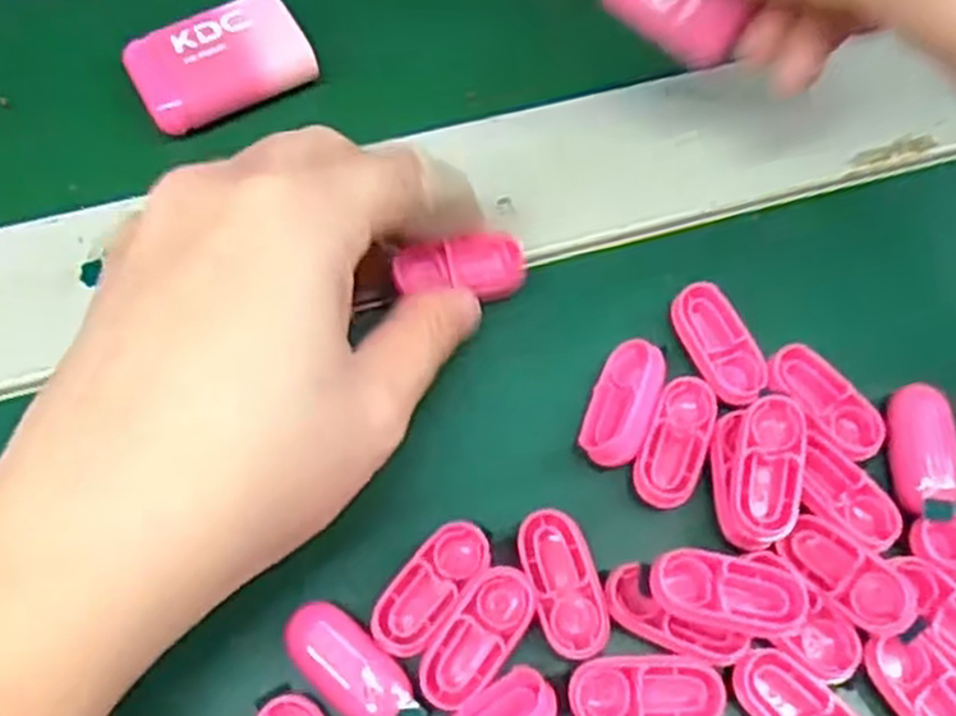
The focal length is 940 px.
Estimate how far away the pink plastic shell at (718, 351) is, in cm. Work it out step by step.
Opposite edges: (684, 287), (755, 400)
True size ≈ 3.5 cm
Apparent size = √((755 - 684)² + (400 - 287)²) = 133 px
Depth = focal length × true size / apparent size = 940 × 3.5 / 133 = 24.7 cm
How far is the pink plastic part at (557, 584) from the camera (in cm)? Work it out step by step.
Opposite edges: (540, 510), (588, 659)
True size ≈ 3.7 cm
Apparent size = √((588 - 540)² + (659 - 510)²) = 157 px
Depth = focal length × true size / apparent size = 940 × 3.7 / 157 = 22.2 cm
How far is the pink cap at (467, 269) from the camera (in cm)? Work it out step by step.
Opposite edges: (393, 282), (525, 260)
True size ≈ 3.5 cm
Apparent size = √((525 - 393)² + (282 - 260)²) = 134 px
Depth = focal length × true size / apparent size = 940 × 3.5 / 134 = 24.6 cm
